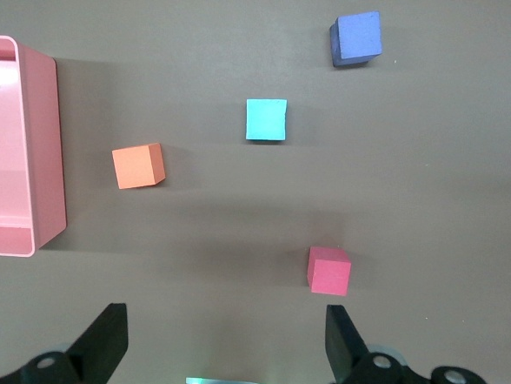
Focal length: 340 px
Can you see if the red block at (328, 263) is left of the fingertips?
Nope.
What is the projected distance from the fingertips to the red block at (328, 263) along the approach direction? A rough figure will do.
0.38 metres.
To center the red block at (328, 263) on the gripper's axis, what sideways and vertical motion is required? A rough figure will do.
Right: 0.14 metres, down: 0.10 metres.
